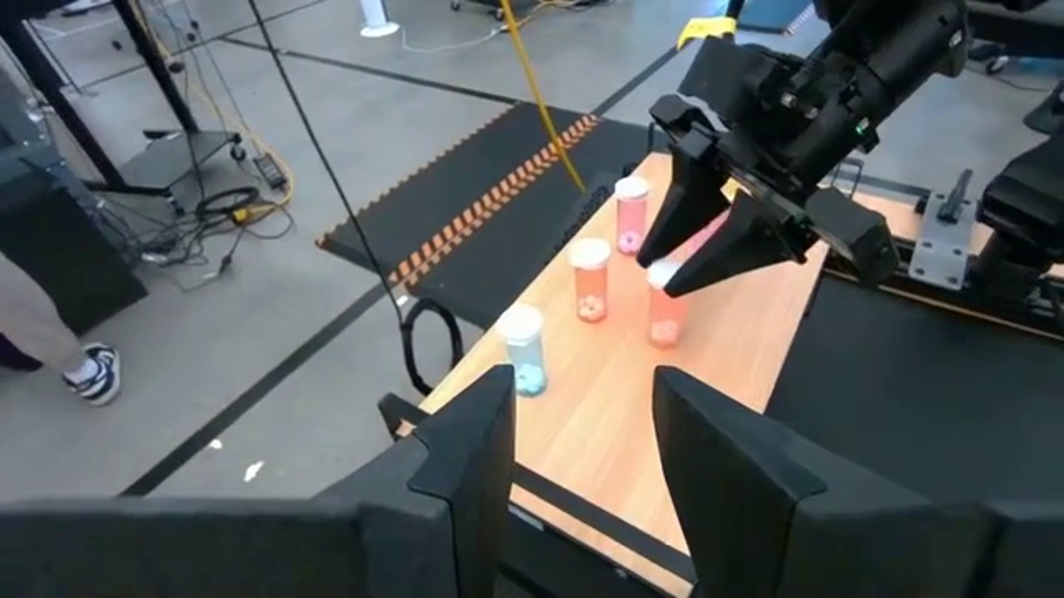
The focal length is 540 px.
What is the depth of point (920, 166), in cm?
231.0
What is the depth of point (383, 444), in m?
1.517
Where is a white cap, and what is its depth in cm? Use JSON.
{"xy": [519, 324], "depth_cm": 32.4}
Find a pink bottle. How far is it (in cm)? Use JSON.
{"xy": [634, 188], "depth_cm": 42.0}
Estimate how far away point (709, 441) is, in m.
0.081
